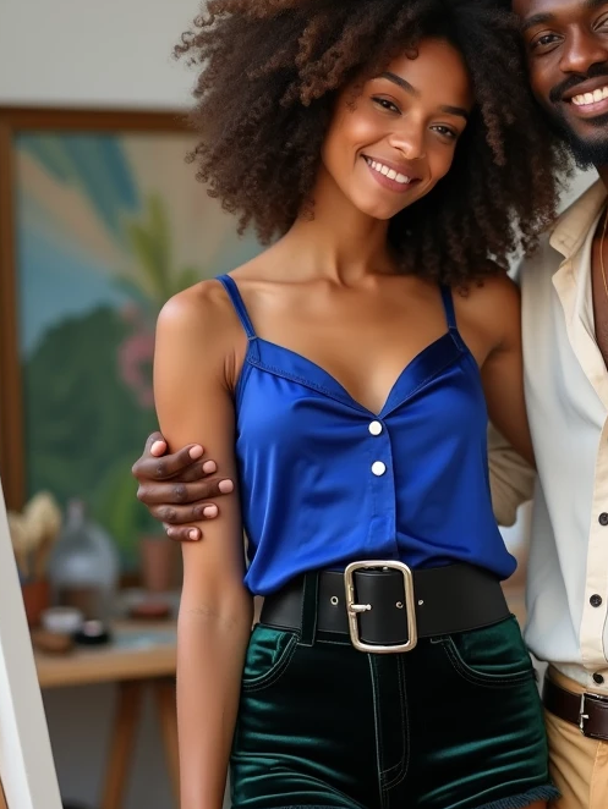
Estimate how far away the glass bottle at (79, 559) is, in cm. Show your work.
Endpoints: (81, 502), (81, 611)
Physical size ≈ 27.3 cm
Apparent size = 611 - 502 = 109 px
Focal length ≈ 1380 px
Depth = focal length × physical size / apparent size = 1380 × 27.3 / 109 = 345.6 cm
